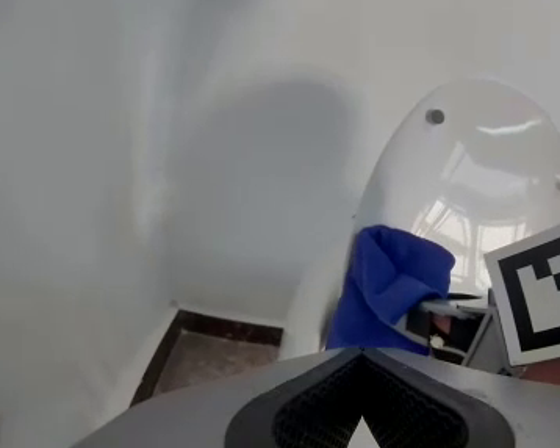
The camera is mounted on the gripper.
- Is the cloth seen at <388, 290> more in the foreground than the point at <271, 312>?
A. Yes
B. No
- A. Yes
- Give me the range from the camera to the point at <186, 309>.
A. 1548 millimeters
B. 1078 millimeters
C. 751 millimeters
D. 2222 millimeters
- C. 751 millimeters
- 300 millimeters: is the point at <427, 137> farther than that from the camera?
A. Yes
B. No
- B. No
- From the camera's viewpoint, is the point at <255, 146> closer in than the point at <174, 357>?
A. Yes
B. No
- A. Yes
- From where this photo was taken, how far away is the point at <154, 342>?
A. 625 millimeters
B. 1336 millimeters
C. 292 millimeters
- A. 625 millimeters
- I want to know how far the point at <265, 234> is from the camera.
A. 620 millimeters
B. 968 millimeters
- A. 620 millimeters
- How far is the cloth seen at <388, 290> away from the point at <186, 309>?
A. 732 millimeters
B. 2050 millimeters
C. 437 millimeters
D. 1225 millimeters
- A. 732 millimeters
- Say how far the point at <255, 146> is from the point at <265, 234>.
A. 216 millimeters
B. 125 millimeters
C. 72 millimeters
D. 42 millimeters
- A. 216 millimeters
